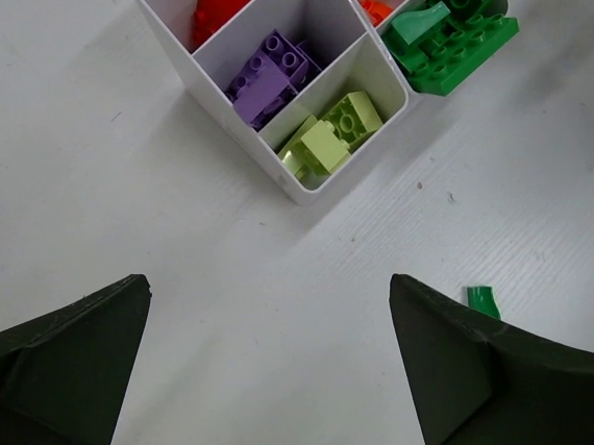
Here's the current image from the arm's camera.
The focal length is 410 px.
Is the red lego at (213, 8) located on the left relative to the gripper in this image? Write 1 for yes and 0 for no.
1
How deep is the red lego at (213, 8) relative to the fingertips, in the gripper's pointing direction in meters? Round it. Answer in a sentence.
Projected onto the approach axis, the distance from the fingertips to the red lego at (213, 8) comes to 0.19 m.
